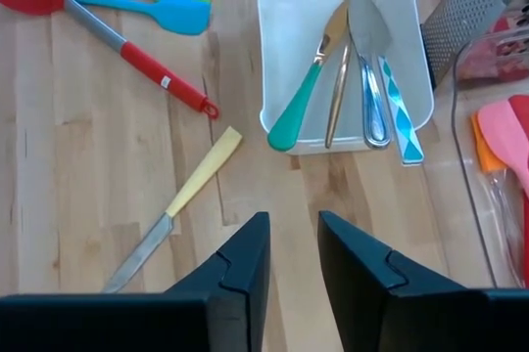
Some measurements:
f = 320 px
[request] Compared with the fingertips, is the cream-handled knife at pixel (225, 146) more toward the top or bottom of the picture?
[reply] top
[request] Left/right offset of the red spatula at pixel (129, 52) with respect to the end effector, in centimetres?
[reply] left 16.5
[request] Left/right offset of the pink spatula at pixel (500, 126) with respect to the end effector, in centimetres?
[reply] right 21.4
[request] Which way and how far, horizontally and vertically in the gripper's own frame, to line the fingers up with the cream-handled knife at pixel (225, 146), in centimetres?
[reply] left 5.4; down 3.3
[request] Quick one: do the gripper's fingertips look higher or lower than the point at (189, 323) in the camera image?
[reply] higher
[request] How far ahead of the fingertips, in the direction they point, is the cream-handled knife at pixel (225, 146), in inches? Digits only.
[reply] 8.7
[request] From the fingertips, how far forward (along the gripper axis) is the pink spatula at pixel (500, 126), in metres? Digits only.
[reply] 0.208
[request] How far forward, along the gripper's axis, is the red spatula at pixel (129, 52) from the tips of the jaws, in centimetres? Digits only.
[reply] 28.1
